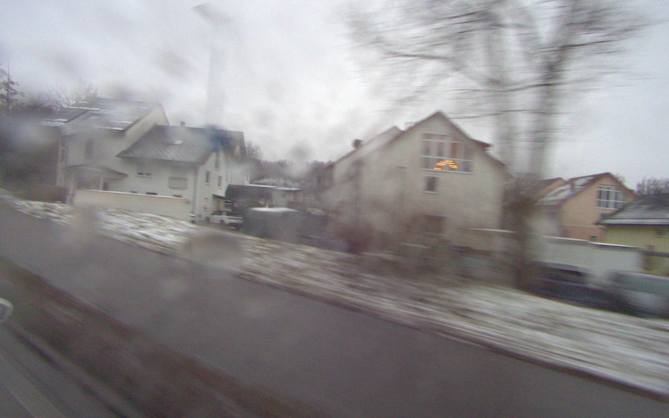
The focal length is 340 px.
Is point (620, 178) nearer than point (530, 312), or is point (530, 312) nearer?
point (530, 312)

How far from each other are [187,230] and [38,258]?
5295 millimetres

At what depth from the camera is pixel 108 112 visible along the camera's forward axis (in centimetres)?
3574

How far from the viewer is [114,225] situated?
1187 centimetres

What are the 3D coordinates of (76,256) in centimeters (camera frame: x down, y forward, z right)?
(70, 654, -493)

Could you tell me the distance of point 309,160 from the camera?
456 inches

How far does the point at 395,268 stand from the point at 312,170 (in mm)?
5303

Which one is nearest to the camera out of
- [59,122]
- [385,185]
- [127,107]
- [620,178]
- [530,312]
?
[530,312]

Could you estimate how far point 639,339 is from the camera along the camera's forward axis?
194 inches

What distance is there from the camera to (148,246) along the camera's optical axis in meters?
8.32

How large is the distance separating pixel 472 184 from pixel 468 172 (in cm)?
94

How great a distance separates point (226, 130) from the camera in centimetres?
741

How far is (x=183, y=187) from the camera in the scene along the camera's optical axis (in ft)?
110

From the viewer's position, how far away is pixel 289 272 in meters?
7.42

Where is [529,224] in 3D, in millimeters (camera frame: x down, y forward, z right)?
(151, 9045, 5100)

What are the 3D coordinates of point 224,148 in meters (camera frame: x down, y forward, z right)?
(-1.45, 7.39, -2.39)

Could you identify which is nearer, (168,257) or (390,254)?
(390,254)

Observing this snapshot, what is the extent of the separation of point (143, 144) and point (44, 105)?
27.2 m

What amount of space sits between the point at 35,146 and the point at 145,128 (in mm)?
21454

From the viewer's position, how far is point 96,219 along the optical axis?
41.1 ft

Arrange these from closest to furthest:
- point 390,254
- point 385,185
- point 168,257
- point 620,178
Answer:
point 390,254, point 168,257, point 385,185, point 620,178

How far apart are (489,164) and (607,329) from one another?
76.7 ft
